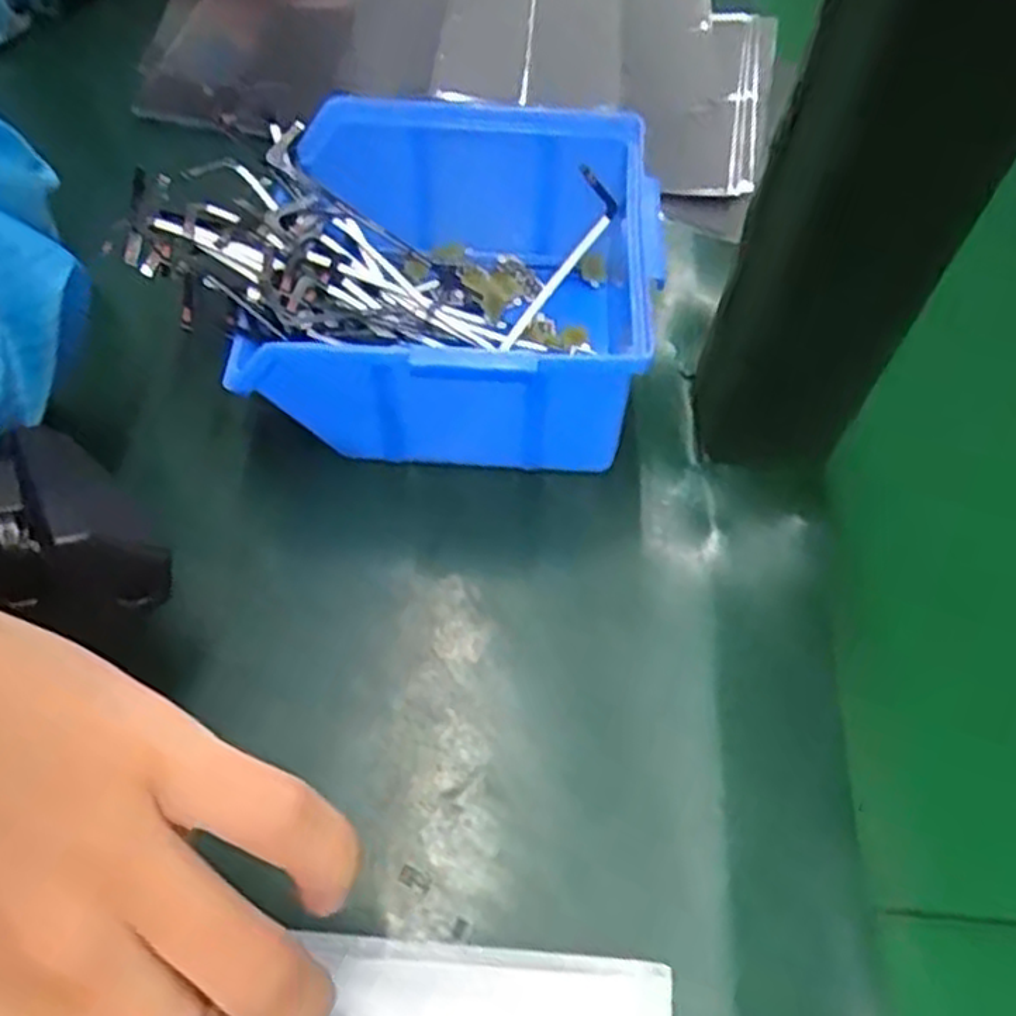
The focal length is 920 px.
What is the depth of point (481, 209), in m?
0.30
